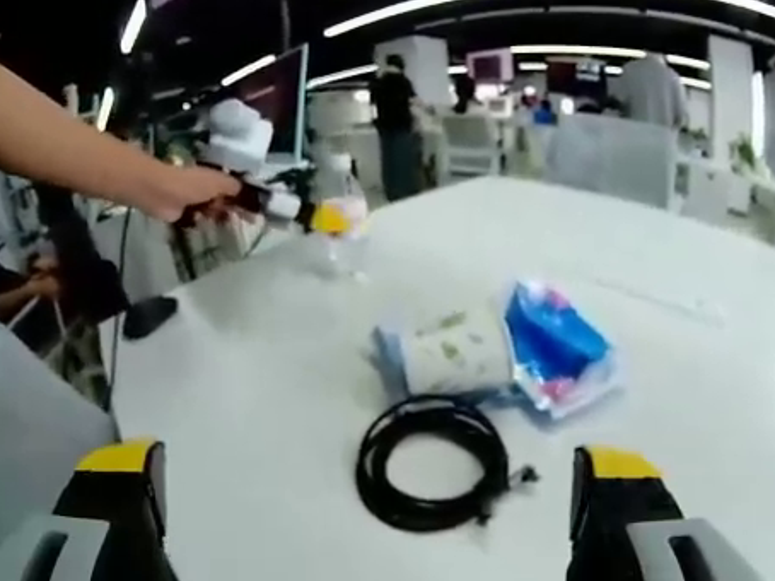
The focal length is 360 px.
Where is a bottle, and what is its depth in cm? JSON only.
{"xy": [337, 185], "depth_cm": 47.6}
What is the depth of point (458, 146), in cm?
266.8
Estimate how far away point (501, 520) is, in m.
0.189
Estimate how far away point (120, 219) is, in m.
1.438
